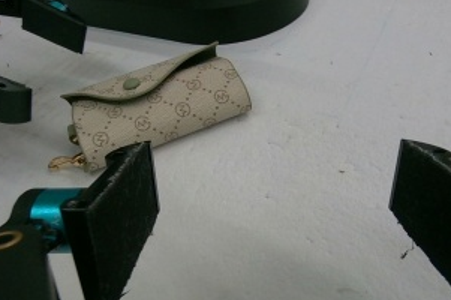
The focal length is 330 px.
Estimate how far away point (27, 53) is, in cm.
30.7
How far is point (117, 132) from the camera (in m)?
0.180
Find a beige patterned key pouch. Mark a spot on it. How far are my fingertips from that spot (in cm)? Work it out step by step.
Where the fingertips would meet: at (274, 197), depth ≈ 11.2 cm
Beige patterned key pouch: at (164, 101), depth ≈ 18.8 cm
Forward = object depth - fingertip depth = 18.8 - 11.2 = 7.6 cm
Right of the fingertips ≈ -5.7 cm
Down from the fingertips ≈ -5.1 cm
Straight-line distance = √(forward² + right² + down²) = √(7.6² + (-5.7)² + (-5.1)²) = 10.8 cm
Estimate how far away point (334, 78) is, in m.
0.221
